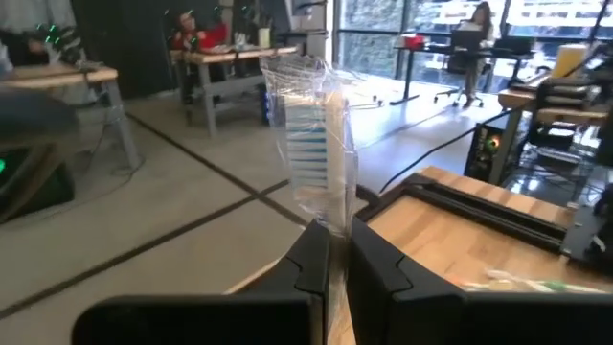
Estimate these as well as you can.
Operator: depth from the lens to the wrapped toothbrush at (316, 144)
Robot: About 0.083 m.
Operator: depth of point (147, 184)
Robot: About 2.561 m.
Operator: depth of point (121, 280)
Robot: About 1.649 m.
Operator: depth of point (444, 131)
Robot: About 3.354 m.
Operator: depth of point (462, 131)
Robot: About 3.335 m.
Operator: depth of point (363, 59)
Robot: About 5.174 m.
